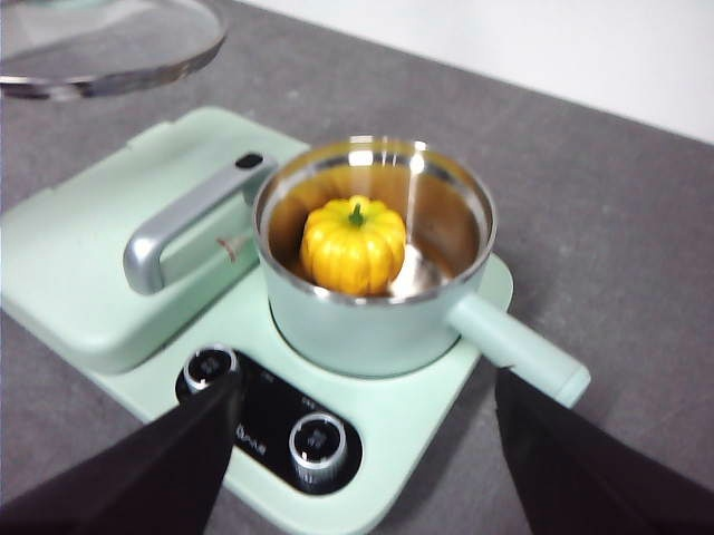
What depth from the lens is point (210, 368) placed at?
0.318 meters

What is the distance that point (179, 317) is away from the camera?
349mm

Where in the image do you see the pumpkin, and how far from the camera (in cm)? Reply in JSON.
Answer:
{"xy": [351, 244], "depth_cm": 35.2}

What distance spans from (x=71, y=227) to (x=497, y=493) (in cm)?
36.2

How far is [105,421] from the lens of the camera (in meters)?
0.370

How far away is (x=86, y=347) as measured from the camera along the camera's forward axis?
31.9 cm

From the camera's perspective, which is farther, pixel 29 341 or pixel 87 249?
pixel 29 341

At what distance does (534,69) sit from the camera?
27.32 inches

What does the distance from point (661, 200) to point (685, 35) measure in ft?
0.658

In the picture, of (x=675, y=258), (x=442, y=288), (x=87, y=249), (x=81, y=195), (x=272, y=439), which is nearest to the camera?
(x=442, y=288)

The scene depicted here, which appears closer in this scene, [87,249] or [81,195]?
[87,249]

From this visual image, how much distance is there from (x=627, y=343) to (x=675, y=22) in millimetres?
398

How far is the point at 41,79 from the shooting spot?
10.71 inches

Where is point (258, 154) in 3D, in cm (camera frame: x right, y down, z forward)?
(-8.1, -8.5, 38.0)

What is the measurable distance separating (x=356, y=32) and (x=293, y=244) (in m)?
0.569

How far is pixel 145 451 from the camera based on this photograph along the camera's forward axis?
84 mm

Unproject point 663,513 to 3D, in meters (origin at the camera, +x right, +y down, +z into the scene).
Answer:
(0.039, 0.033, 0.066)

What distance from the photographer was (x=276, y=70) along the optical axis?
726 millimetres
